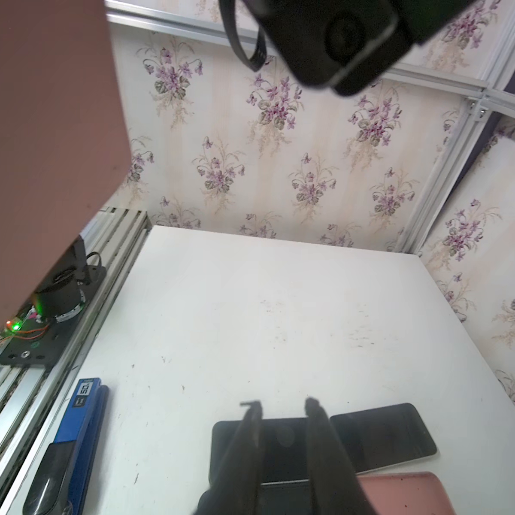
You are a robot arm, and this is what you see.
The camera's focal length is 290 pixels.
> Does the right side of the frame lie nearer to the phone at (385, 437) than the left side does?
Yes.
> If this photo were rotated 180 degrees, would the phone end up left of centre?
Yes.
